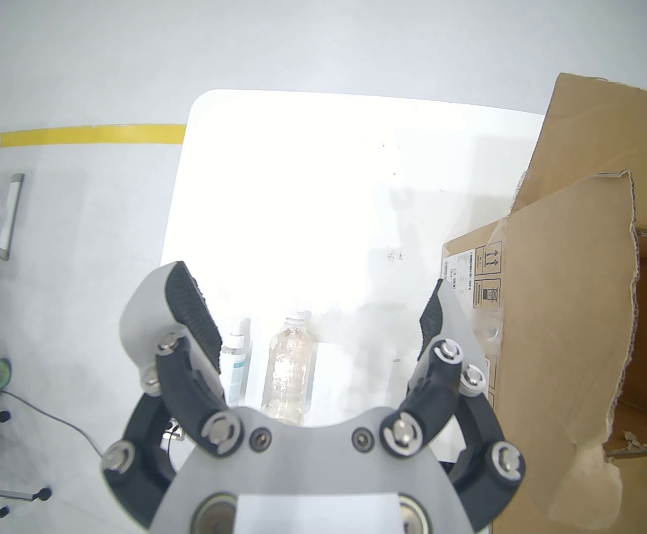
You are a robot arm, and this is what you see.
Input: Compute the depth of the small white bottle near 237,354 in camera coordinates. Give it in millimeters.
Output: 383
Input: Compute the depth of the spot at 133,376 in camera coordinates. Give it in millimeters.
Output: 1060
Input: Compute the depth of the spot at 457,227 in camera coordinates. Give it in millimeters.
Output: 390
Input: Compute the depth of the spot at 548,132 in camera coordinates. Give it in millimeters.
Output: 192
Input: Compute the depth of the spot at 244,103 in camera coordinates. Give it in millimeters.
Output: 446
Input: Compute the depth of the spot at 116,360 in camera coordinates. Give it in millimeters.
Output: 1074
